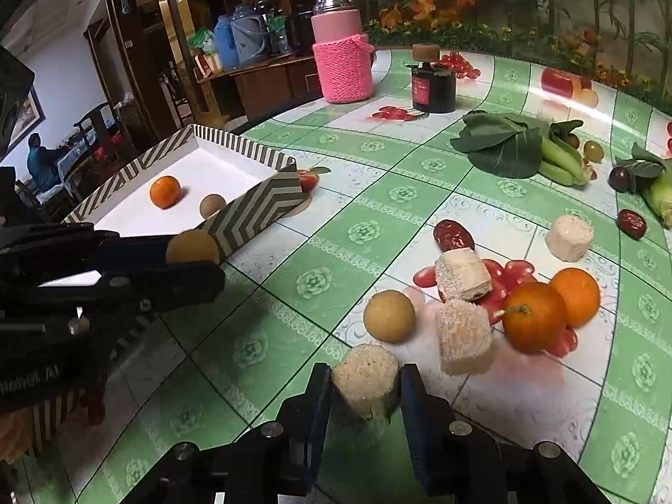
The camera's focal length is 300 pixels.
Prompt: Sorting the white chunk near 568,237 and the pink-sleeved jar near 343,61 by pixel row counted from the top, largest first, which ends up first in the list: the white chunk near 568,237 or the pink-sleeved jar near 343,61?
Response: the white chunk

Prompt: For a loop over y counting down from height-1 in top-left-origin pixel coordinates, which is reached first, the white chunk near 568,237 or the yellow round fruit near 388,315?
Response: the yellow round fruit

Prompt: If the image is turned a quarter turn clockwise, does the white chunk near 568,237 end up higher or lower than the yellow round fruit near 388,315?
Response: lower

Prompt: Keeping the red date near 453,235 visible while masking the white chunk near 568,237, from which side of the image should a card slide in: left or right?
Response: right

